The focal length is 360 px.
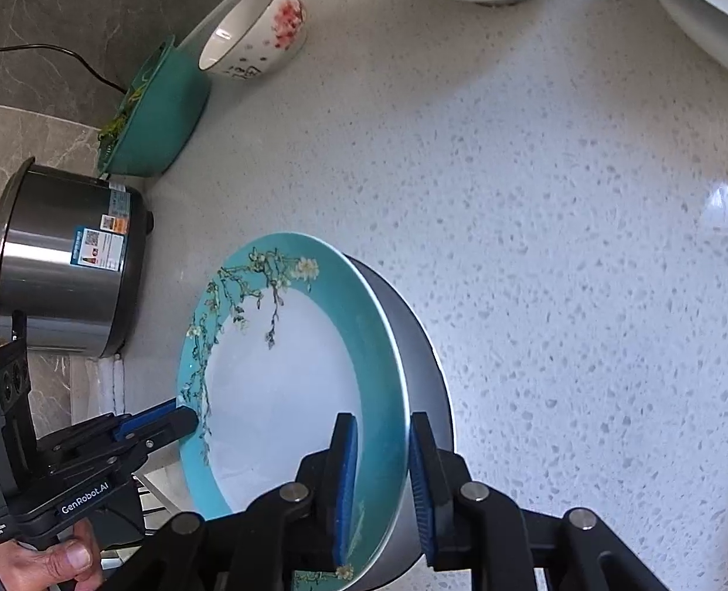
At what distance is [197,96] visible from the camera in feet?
1.17

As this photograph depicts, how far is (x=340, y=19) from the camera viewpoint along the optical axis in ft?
0.81

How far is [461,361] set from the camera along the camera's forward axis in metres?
0.15

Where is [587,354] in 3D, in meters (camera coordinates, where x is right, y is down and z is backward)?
(0.089, 0.022, -0.122)

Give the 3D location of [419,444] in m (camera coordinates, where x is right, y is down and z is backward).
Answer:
(0.015, 0.041, -0.092)

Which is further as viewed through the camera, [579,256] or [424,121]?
[424,121]

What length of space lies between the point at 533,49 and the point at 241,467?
28.9cm

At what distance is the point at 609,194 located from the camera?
12.4 cm

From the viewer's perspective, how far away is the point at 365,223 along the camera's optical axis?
194mm

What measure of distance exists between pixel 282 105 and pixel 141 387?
33.5 cm

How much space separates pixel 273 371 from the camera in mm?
167

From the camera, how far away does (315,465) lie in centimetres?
8.6

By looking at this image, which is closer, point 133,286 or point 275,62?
point 275,62

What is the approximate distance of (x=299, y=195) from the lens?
23.1cm

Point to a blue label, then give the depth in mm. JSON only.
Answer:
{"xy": [99, 249], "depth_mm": 326}

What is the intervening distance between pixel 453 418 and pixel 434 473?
0.07 metres

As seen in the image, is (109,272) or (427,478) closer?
(427,478)

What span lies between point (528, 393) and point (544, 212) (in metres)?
0.08
